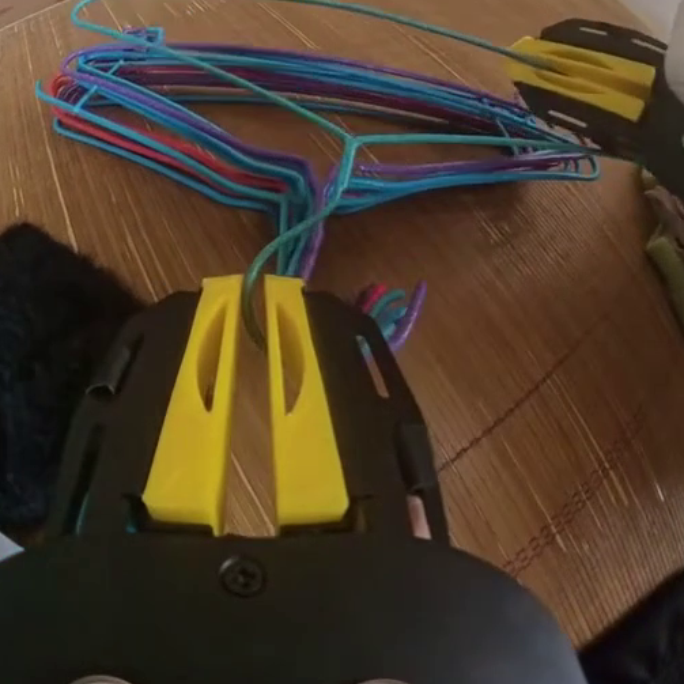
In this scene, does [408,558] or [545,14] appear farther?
[545,14]

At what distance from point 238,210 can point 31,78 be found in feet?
1.353

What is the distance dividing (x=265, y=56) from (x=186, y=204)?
0.562 ft

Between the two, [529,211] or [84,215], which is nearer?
[84,215]

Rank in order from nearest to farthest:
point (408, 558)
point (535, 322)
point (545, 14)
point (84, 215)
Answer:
point (408, 558) < point (84, 215) < point (535, 322) < point (545, 14)

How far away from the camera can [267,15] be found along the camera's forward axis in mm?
438

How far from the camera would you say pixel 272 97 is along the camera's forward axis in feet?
1.141

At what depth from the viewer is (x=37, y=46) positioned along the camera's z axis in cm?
34.9

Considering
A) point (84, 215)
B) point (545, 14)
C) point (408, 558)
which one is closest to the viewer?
point (408, 558)

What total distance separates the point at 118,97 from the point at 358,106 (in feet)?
0.860

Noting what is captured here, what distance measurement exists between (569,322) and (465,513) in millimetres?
217

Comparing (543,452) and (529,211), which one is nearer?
(543,452)

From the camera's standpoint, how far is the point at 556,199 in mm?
428

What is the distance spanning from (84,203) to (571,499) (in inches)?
21.71

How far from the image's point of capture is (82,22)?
37.6 centimetres

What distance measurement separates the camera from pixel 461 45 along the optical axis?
495mm

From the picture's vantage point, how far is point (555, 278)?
39.0 cm

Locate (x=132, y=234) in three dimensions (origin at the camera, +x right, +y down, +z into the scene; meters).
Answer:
(-0.191, -0.096, 0.307)

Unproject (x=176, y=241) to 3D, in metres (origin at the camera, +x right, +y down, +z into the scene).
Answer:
(-0.148, -0.089, 0.313)

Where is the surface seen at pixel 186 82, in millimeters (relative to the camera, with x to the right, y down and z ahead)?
(-155, -272, 318)

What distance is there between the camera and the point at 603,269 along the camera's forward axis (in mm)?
411

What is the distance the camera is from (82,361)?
194 mm
